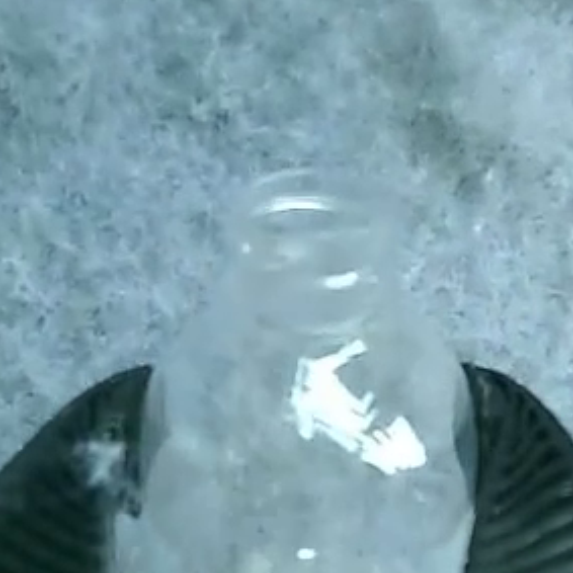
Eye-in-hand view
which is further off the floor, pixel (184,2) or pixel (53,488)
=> pixel (53,488)
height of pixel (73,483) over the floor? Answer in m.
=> approx. 0.054 metres
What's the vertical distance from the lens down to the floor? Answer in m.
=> approx. 0.155 metres
